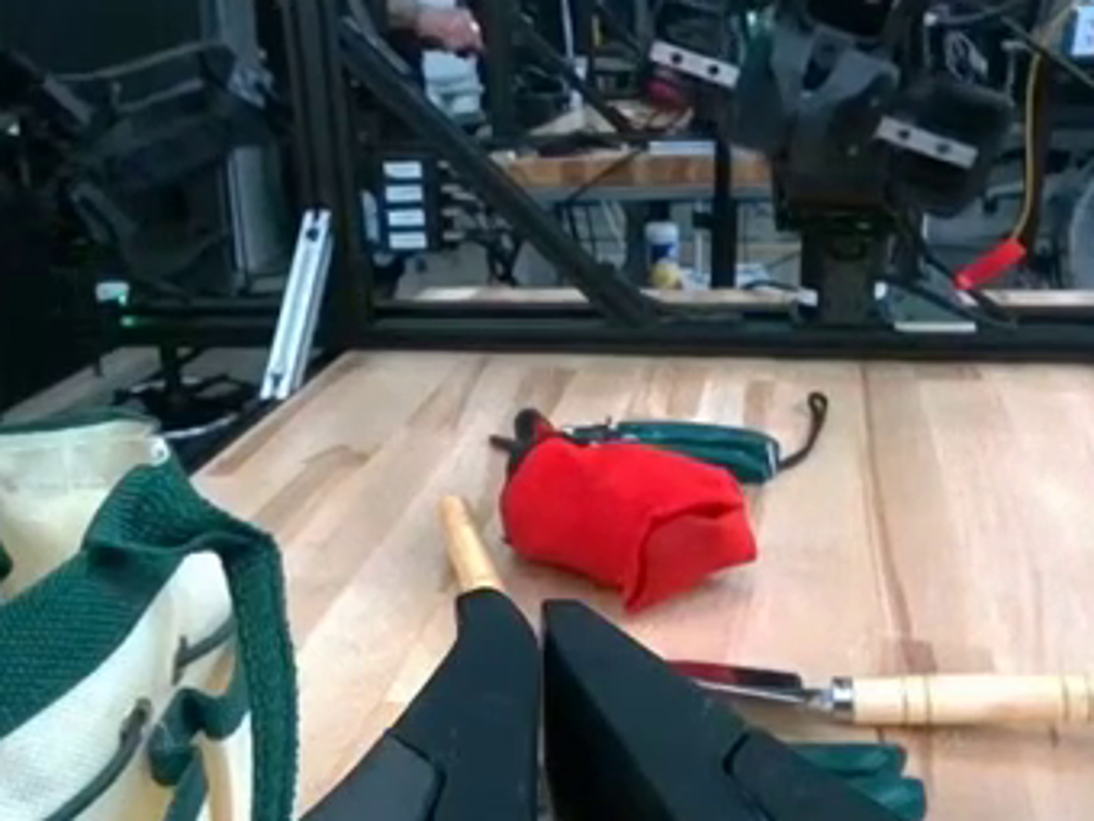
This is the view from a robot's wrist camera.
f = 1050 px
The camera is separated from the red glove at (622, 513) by 0.426 metres.
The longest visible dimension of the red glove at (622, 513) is 0.104 metres.
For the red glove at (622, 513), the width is 0.061 metres.
